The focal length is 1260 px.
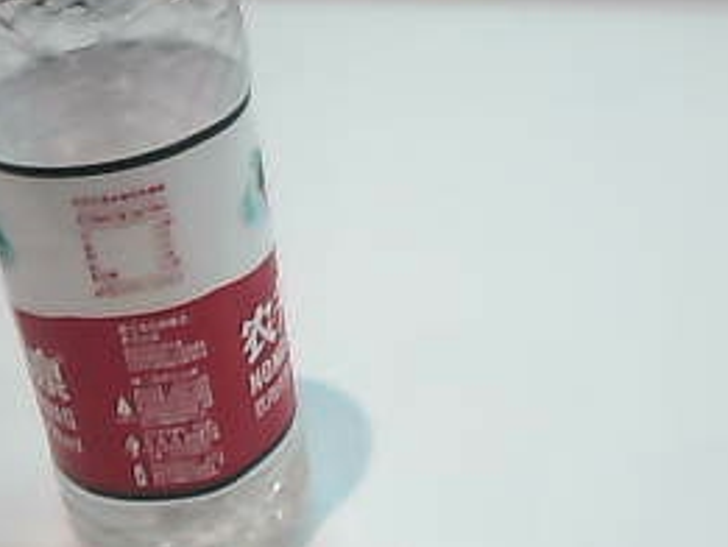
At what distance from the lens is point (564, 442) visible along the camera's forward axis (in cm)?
36.2

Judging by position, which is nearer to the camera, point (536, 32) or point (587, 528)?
point (587, 528)

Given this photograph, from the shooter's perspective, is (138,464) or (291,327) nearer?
(138,464)

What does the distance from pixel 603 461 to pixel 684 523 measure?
0.098ft

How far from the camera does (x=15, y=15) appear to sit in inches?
9.58

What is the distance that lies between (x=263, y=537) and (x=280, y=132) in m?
0.248

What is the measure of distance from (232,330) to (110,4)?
0.082 metres

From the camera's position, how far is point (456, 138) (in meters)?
0.518

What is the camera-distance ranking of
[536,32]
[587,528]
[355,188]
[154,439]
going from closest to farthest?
[154,439] → [587,528] → [355,188] → [536,32]

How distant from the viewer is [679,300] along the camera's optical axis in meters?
0.413

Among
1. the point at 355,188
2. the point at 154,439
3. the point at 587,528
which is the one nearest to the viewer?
the point at 154,439

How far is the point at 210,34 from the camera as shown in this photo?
0.851 feet

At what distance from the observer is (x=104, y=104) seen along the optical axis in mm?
249

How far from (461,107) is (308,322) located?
0.162m

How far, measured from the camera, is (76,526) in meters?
0.327

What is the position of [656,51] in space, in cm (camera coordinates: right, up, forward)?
(13.2, 10.0, 57.1)

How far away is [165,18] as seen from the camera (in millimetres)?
250

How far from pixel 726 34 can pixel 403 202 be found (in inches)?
7.80

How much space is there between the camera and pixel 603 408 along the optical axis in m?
0.373

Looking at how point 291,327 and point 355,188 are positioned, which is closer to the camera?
point 291,327

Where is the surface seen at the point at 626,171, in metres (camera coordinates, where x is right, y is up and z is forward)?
(0.100, 0.039, 0.485)

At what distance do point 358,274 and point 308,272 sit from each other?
0.060ft

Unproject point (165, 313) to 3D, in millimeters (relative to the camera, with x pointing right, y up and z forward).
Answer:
(-43, -9, 277)
